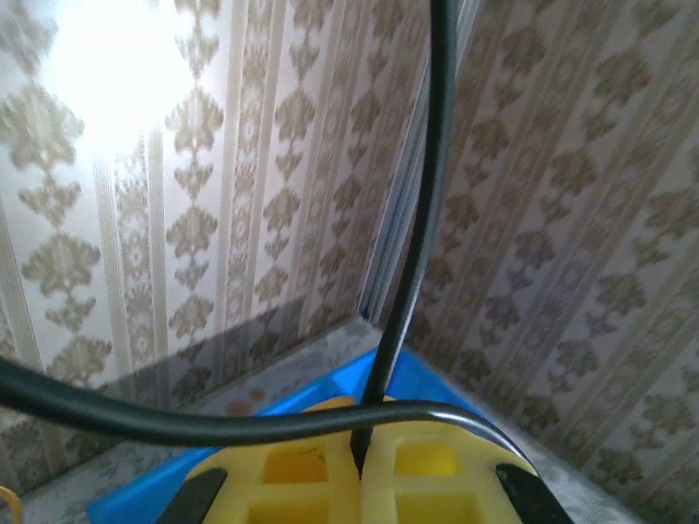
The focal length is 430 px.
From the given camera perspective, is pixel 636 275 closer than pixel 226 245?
No

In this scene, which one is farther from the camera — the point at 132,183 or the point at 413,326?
the point at 413,326

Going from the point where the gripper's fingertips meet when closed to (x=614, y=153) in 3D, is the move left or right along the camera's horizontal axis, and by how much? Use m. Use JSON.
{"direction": "right", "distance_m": 0.362}

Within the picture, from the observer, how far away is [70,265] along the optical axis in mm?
425

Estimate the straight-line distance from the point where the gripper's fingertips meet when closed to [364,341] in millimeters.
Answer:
786

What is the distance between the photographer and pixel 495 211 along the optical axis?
2.378 ft

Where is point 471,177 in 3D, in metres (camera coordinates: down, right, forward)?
(-0.148, 0.204, 0.736)

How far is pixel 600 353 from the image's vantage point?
0.673 m

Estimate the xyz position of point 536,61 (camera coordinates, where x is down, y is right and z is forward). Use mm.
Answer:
(-295, 269, 618)

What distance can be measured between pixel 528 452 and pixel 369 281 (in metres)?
0.437

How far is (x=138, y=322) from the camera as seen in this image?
525 millimetres

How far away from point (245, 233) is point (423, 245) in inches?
21.00

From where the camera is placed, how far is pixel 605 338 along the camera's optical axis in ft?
2.173

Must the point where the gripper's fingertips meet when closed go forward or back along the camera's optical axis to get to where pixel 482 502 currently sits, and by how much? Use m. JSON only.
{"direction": "back", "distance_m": 0.036}

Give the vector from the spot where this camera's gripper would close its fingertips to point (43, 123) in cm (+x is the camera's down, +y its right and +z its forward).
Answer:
(-14.9, -25.9, 25.5)

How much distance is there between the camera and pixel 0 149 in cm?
33.7

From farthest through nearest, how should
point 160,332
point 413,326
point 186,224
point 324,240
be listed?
point 413,326 → point 324,240 → point 160,332 → point 186,224

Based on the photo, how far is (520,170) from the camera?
2.226 feet

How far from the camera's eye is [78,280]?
43.9 cm

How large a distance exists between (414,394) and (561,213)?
368 millimetres

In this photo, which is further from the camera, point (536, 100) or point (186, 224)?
point (536, 100)

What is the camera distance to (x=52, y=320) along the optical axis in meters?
0.439

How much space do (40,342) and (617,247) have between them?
743 mm

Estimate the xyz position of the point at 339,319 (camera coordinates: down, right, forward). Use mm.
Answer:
(122, -31, 923)

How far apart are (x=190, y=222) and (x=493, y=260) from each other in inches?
19.98

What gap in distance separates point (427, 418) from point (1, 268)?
1.476 feet

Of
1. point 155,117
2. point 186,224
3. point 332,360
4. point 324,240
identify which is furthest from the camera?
point 332,360
